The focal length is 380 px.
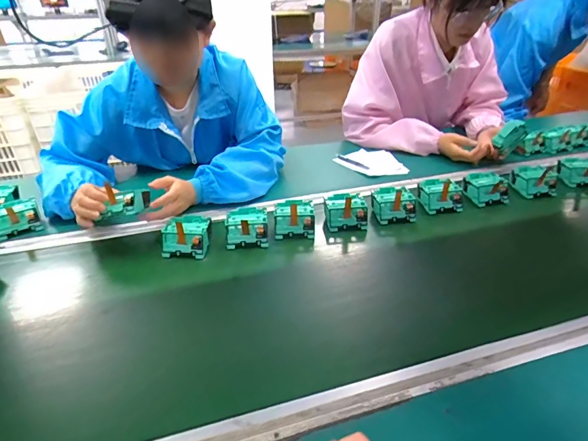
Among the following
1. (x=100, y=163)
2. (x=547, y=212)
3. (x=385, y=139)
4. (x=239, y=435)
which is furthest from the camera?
(x=385, y=139)

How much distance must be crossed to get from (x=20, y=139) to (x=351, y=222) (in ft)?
4.299

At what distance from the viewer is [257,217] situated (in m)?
0.687

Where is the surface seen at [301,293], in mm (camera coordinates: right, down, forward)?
(13, 124, 654)

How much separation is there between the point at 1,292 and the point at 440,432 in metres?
0.643

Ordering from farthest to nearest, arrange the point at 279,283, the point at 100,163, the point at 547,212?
1. the point at 100,163
2. the point at 547,212
3. the point at 279,283

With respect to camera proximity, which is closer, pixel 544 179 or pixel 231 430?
pixel 231 430

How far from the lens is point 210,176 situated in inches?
30.29

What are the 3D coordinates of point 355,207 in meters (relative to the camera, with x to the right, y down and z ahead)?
(0.114, -0.025, 0.716)

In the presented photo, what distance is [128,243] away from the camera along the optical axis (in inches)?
27.49

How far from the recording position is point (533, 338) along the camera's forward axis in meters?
0.484

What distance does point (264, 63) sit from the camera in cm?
150.8

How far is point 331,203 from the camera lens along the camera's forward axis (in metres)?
0.723

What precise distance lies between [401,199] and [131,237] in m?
0.513

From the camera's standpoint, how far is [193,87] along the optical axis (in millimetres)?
842

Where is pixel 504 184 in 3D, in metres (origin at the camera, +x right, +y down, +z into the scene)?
(0.415, -0.070, 0.757)

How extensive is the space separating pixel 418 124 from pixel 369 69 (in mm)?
201

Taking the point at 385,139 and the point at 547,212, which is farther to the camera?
the point at 385,139

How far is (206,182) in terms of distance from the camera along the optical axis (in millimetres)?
767

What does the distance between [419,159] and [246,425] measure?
0.787m

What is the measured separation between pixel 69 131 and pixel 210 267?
0.460 metres

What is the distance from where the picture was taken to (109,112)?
32.76 inches

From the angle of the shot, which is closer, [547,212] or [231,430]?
[231,430]
